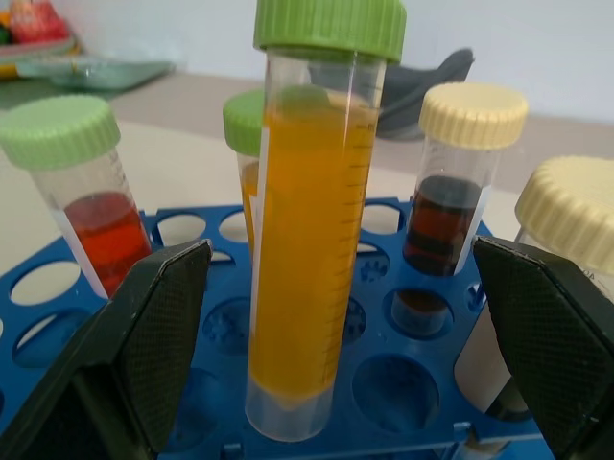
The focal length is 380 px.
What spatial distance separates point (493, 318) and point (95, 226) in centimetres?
13.2

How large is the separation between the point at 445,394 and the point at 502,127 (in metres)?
0.091

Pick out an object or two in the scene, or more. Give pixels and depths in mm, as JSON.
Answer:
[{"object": "tall yellow tube", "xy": [313, 241], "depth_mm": 89}, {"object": "dark-brown tube", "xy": [451, 215], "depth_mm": 152}]

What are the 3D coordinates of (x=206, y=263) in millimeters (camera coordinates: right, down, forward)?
(-23, 9, 92)

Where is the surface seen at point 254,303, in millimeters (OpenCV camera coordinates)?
(-13, 20, 102)

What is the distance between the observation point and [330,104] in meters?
0.078

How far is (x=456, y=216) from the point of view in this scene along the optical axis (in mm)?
152

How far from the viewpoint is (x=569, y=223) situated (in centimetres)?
8.6

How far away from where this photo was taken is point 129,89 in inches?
21.11

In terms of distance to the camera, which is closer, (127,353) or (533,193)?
(127,353)

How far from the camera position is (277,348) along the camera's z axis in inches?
3.93

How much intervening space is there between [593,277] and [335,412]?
0.256ft

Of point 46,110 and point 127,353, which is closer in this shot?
point 127,353

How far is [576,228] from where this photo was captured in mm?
85

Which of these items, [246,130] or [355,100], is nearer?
[355,100]

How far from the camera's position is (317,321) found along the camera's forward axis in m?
0.097

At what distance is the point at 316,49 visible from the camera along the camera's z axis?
0.074 metres
